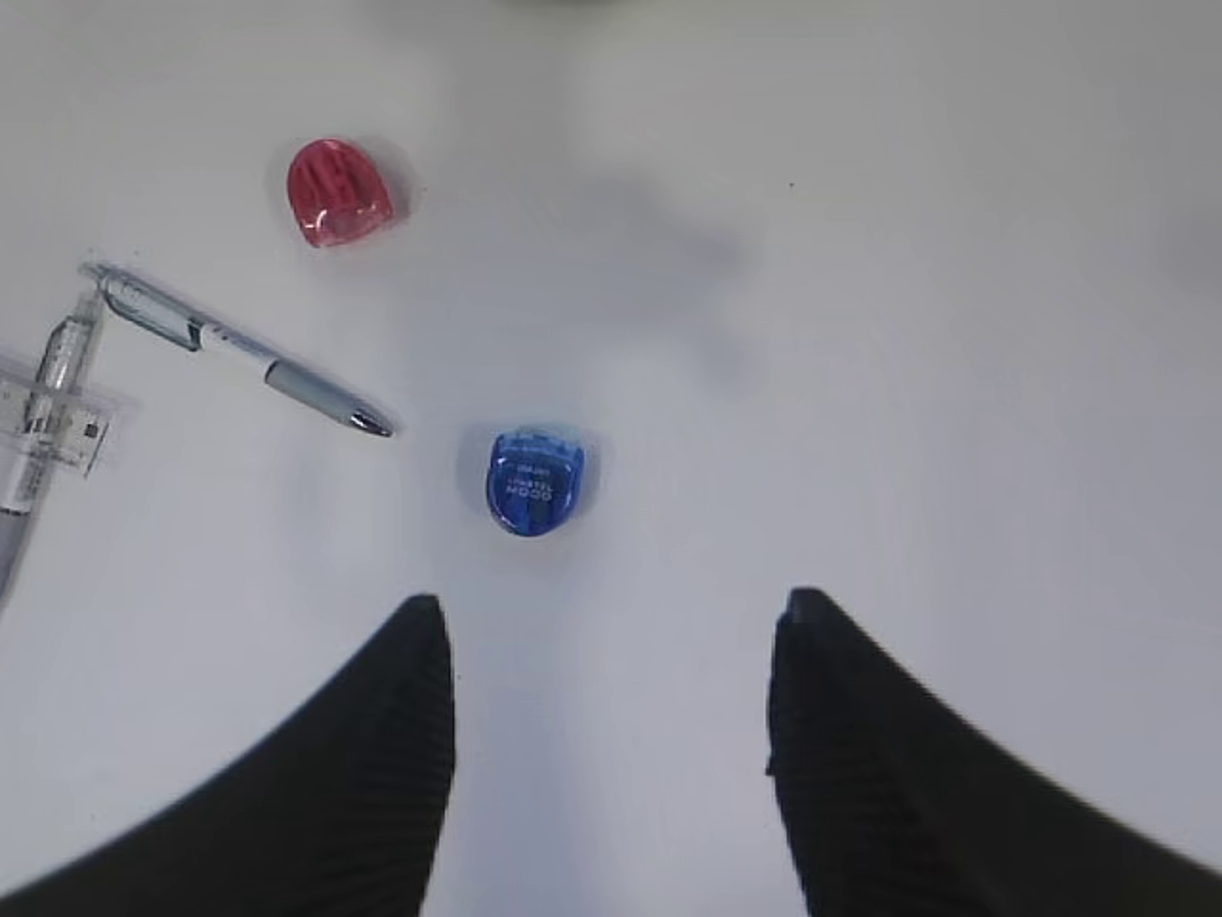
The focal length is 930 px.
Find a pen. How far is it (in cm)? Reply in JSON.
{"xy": [134, 297], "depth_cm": 39.6}
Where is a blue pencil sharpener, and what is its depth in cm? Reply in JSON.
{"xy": [537, 467], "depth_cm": 37.2}
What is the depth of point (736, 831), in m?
0.377
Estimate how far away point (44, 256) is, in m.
0.407
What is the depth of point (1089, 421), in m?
0.377
